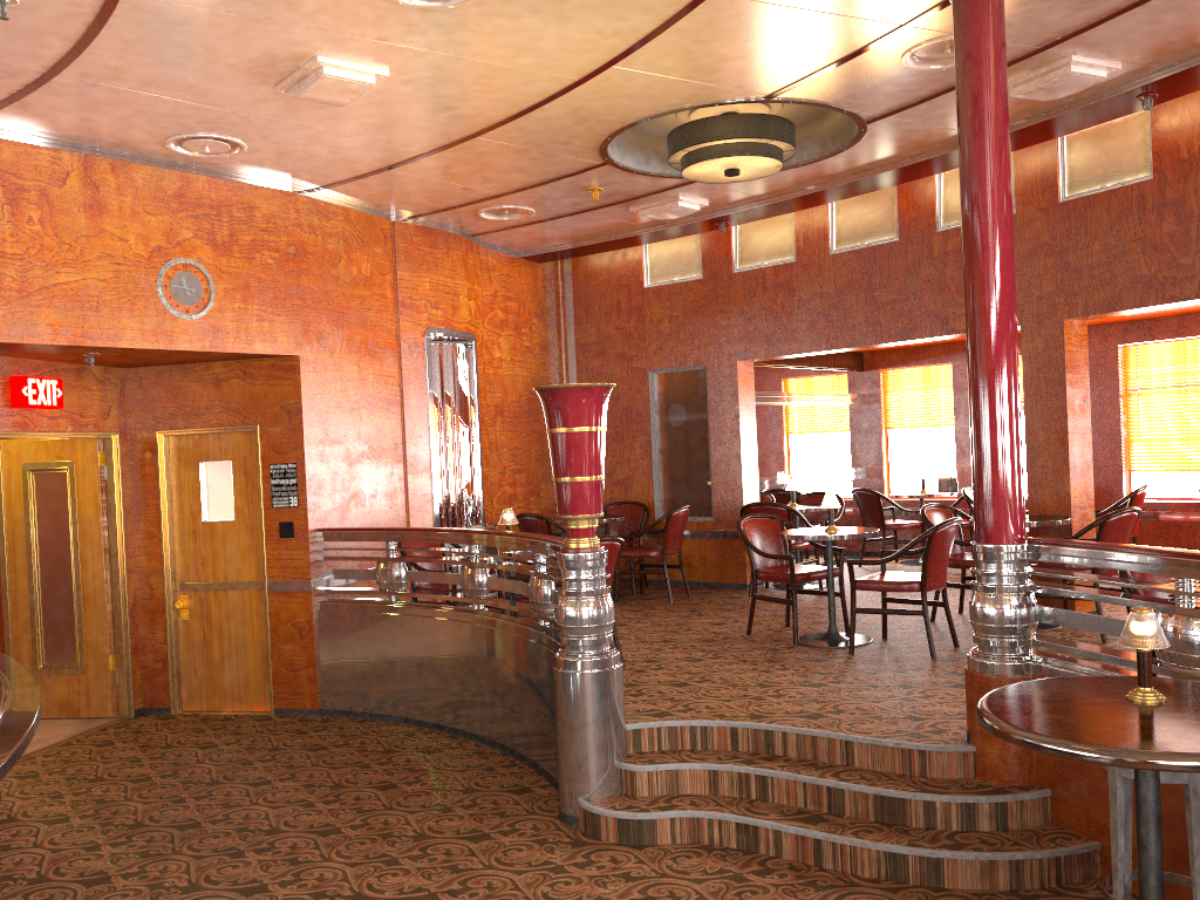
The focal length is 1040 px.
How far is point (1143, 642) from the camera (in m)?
2.81
